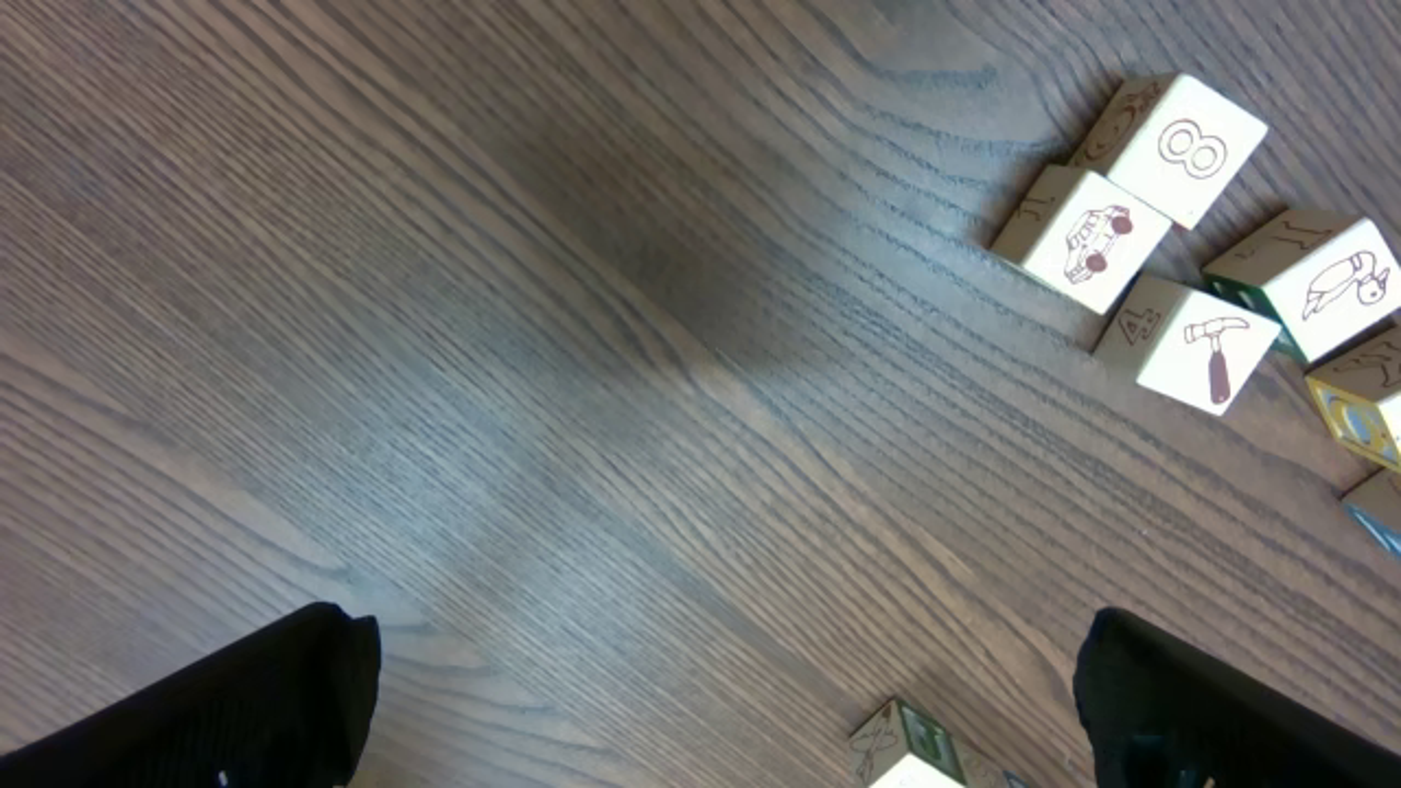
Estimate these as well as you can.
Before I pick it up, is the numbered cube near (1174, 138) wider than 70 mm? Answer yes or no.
no
